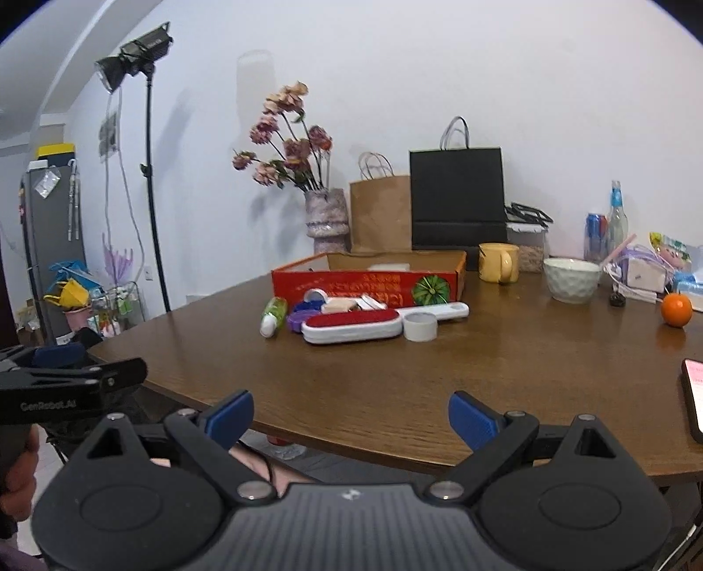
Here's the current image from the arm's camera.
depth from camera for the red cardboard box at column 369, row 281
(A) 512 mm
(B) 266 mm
A
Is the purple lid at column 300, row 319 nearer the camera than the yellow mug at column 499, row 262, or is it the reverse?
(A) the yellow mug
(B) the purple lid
B
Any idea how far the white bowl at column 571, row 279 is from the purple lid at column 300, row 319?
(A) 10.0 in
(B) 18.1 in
B
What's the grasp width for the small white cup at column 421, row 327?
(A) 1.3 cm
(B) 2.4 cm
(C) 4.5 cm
C
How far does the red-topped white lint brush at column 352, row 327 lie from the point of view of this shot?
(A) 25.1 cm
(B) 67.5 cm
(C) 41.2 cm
C
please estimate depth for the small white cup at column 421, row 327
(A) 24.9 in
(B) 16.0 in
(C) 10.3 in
B
